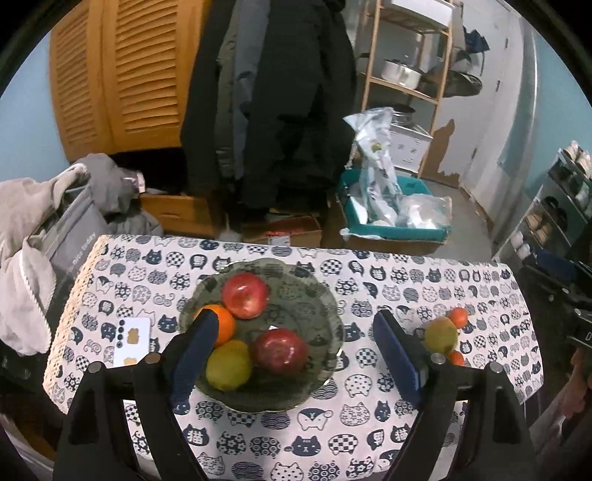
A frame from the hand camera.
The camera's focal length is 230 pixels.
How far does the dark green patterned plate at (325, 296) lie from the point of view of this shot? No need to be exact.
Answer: 0.35 m or so.
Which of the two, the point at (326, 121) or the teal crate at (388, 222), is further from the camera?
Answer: It would be the teal crate at (388, 222).
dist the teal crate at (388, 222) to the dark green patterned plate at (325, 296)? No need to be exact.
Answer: Best guess: 0.38 m.
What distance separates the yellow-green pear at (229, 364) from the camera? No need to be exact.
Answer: Looks like 0.26 m.
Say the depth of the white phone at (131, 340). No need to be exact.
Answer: It's about 0.29 m away.
